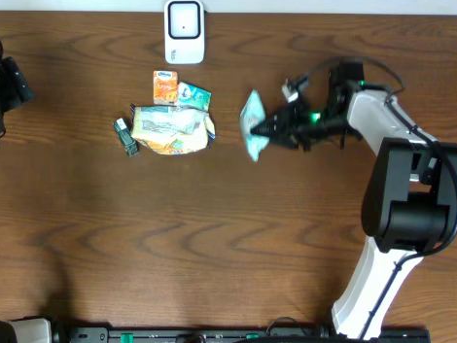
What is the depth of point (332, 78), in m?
0.825
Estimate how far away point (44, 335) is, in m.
0.659
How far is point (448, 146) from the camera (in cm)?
53.1
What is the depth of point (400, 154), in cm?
52.2
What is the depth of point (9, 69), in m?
0.669
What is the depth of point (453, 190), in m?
0.522
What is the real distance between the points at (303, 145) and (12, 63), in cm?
54.2
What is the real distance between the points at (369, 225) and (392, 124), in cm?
14.1
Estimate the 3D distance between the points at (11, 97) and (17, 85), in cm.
2.7
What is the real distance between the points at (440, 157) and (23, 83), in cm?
58.3
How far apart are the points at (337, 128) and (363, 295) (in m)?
0.307
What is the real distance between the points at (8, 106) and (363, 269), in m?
0.561
